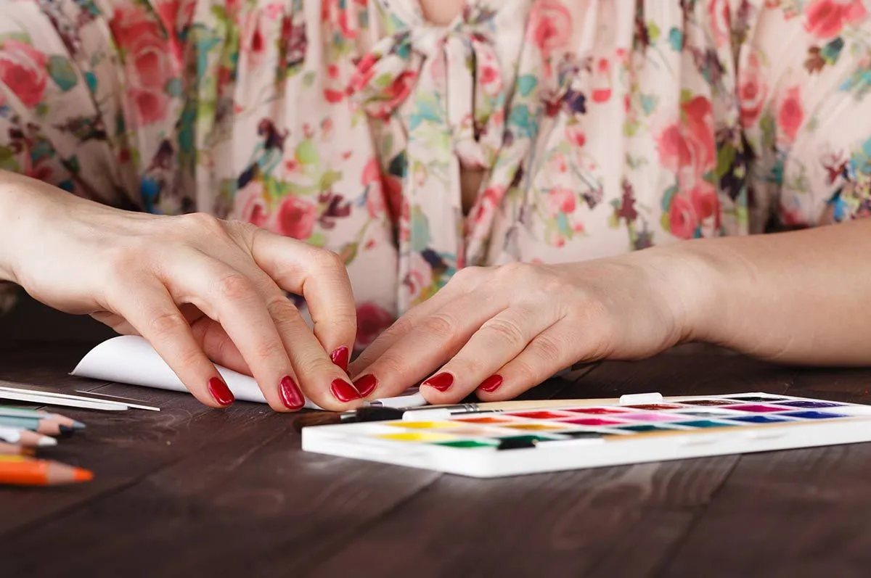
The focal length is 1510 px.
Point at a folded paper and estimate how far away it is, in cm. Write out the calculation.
Location: (162, 377)
Opposite edges: (83, 359), (421, 403)
Size in the image = √((421 - 83)² + (403 - 359)²) = 341 px
Physical size ≈ 17.0 cm
Distance from the camera = focal length · physical size / size in the image = 1510 · 17.0 / 341 = 75.3 cm
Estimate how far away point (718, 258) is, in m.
0.889
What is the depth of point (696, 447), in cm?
59.3
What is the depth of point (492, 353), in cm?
73.3
